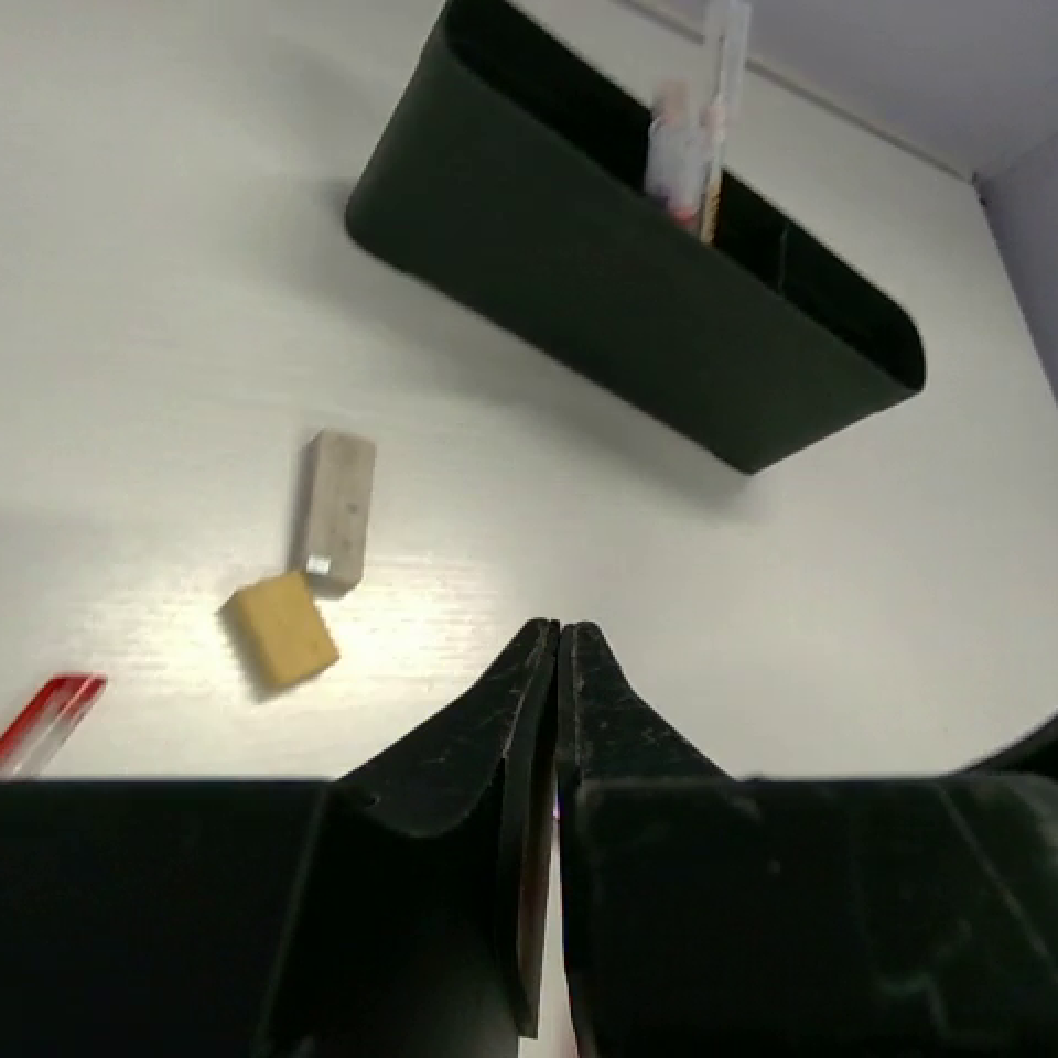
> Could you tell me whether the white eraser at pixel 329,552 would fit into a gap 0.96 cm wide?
no
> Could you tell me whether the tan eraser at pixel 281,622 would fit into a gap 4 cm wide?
yes
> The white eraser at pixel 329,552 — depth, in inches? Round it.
11 in or so.
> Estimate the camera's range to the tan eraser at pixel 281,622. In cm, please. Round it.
It's 26 cm away.
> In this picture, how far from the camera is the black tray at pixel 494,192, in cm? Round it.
31 cm, roughly.
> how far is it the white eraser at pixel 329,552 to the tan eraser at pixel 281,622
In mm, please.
Roughly 29 mm.
